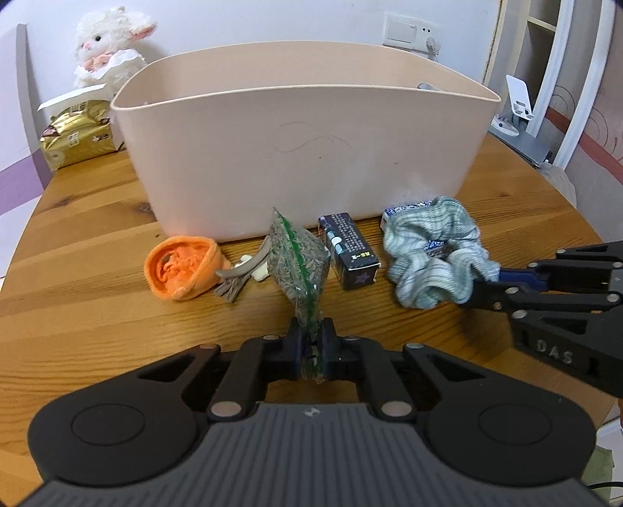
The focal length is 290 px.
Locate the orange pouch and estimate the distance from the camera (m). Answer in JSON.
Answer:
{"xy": [183, 269], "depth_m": 0.173}

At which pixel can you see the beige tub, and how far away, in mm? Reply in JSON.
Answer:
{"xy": [304, 148], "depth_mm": 155}

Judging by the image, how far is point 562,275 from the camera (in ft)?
0.439

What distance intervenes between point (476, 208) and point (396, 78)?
18.6cm

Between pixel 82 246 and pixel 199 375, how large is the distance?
0.728 feet

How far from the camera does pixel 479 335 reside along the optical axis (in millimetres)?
171

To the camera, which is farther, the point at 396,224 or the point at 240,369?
the point at 396,224

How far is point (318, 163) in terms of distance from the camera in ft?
0.547

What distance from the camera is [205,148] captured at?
13.8cm

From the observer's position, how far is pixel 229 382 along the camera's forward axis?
0.232ft

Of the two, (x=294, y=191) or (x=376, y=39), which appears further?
(x=376, y=39)

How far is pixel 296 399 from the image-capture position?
0.467ft

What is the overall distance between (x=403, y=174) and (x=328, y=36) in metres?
0.503

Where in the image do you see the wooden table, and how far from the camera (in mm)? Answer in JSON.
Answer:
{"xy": [97, 296], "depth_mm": 172}

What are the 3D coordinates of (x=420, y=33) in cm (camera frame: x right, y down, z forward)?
(26.2, -53.9, 52.3)

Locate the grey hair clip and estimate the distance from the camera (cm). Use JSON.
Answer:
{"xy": [241, 273], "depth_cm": 18.4}

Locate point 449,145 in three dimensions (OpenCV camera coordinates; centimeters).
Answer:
(10.0, -8.0, 18.6)

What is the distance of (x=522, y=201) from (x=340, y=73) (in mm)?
272

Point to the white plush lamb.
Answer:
(109, 43)

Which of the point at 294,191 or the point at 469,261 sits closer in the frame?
the point at 469,261

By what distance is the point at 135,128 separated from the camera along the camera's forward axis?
0.393ft

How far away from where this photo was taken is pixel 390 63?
294 mm

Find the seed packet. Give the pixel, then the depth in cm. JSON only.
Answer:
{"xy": [302, 265], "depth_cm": 12.9}
